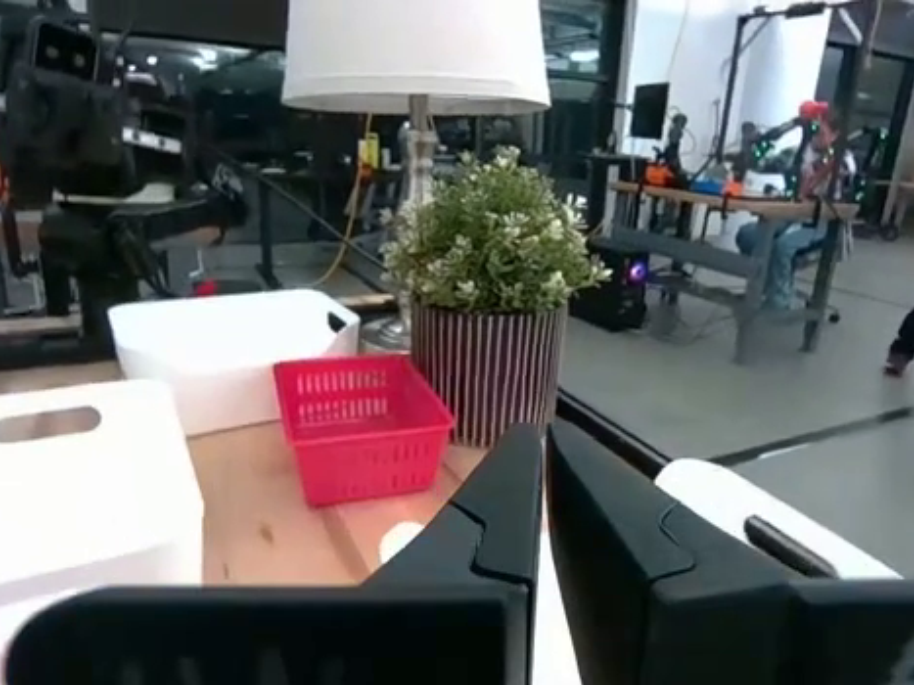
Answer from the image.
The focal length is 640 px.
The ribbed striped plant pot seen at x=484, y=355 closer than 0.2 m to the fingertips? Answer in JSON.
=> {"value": false}
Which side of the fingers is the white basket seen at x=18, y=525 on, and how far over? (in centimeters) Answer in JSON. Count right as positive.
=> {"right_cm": -30.6}
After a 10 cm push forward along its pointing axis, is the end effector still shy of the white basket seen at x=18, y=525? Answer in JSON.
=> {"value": true}
